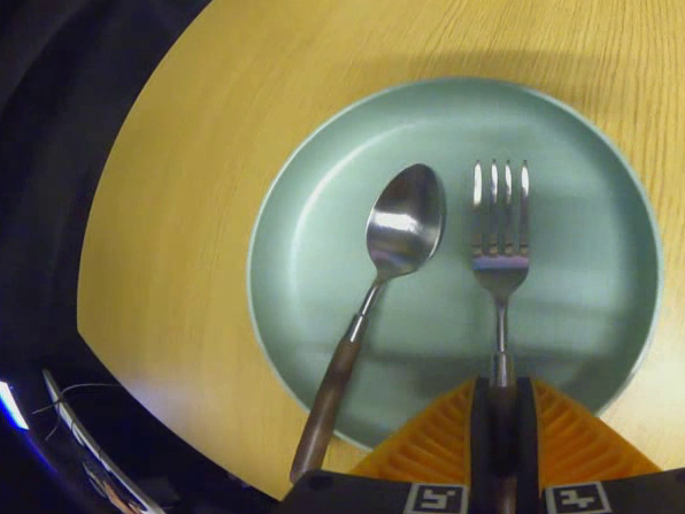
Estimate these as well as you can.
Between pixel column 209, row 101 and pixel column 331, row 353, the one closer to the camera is pixel column 331, row 353.
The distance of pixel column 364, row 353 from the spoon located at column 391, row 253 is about 6.0cm.
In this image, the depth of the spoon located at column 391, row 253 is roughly 18.5cm.
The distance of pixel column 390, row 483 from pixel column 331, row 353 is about 12.5cm.
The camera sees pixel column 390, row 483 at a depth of 7.2cm.
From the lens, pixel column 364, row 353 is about 18.9cm away.
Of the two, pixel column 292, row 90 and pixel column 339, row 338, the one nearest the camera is pixel column 339, row 338.
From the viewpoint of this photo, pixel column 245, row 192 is 26.1cm away.
